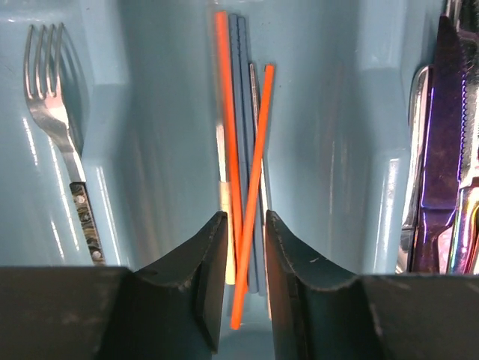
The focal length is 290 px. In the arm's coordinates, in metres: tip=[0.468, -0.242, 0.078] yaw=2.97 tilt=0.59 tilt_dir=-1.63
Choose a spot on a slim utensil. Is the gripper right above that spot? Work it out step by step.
Slim utensil: pixel (42, 85)
Where the gripper would land: (251, 190)
Error right in the image ≈ -0.134 m
Error up in the image ≈ 0.068 m
Image right, in the arm's axes = (cos(yaw), sin(yaw)) = (cos(2.97), sin(2.97)) = (-0.985, 0.171)
Image up, in the arm's axes = (-sin(yaw), cos(yaw)) = (-0.171, -0.985)
Move = error right · image right + error up · image up = -0.134 · (-0.985, 0.171) + 0.068 · (-0.171, -0.985) = (0.120, -0.090) m
New position = tip + move = (0.468, -0.242) + (0.120, -0.090) = (0.588, -0.332) m
Length of the move = √(0.120² + (-0.090)²) = 0.150 m
Lined up (within 0.02 m)? 0.150 ≥ 0.02, so no
